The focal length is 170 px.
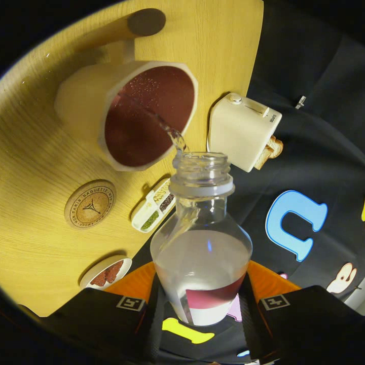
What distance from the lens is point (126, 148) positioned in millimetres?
116

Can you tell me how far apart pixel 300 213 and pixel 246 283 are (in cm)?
70.2

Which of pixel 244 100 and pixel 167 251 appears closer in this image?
pixel 167 251

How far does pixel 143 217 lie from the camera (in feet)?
1.16

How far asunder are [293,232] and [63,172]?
30.76 inches

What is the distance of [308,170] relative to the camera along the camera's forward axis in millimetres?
657

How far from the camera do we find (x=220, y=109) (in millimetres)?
360

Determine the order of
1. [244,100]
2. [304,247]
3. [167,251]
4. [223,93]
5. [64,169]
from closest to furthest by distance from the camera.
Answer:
[167,251], [64,169], [244,100], [223,93], [304,247]

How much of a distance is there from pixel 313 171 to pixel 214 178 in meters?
0.86

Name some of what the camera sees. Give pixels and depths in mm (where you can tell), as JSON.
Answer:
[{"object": "dark round disc", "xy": [145, 22]}, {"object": "clear plastic bottle", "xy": [202, 237]}, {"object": "wooden table", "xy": [27, 152]}, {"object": "cup", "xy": [146, 114]}, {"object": "small dish", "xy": [106, 271]}, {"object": "round cork coaster", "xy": [90, 204], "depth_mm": 205}]

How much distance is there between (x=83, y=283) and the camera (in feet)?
0.78

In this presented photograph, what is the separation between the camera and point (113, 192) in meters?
0.25

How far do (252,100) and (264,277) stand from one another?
1.391ft

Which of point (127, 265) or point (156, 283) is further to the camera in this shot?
point (127, 265)

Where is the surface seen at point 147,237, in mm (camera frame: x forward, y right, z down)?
(492, -114, 194)

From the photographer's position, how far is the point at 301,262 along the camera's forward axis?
0.51 meters

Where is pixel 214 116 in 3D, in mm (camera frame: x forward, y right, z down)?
(376, 73, -188)

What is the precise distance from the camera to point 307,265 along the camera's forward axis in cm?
49.8
